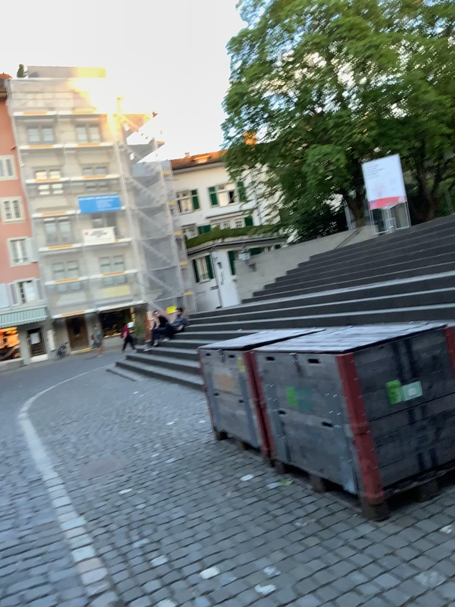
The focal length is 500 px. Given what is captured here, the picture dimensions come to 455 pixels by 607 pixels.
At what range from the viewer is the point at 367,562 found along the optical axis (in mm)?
2371

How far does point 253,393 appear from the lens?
404 centimetres

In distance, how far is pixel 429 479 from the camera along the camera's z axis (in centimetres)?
295

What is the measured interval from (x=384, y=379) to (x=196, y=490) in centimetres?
171

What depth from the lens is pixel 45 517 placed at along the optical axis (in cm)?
375

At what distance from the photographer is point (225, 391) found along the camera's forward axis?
4637 mm

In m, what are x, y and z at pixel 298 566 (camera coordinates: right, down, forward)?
(0.35, 1.31, 2.45)

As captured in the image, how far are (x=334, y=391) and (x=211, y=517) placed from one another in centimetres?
115

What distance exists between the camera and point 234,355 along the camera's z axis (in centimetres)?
436

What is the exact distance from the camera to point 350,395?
2.83 meters

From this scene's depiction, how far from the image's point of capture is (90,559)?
2961 mm

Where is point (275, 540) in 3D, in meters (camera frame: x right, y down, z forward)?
(0.26, 1.33, 2.74)

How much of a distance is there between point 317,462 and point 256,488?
0.52 metres

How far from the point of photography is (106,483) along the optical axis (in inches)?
168

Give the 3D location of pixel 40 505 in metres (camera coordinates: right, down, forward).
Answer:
(-1.49, 1.66, 4.02)
